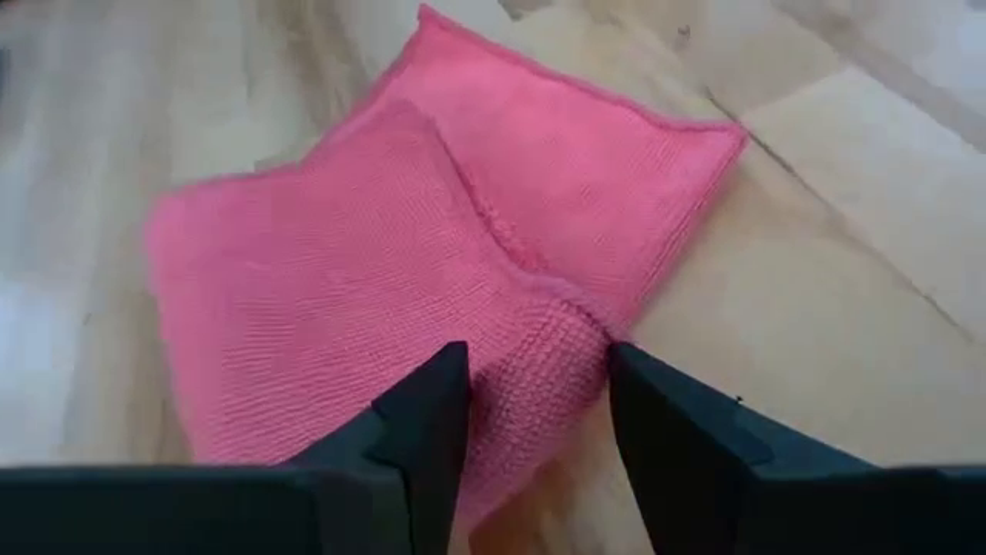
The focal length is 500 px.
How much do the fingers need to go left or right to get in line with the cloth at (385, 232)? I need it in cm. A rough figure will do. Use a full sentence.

Measured sideways from the fingers, the position of the cloth at (385, 232) is 5 cm to the left.

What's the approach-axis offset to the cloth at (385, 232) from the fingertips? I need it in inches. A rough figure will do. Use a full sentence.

The forward offset of the cloth at (385, 232) from the gripper's fingertips along the tool axis is 3 in.

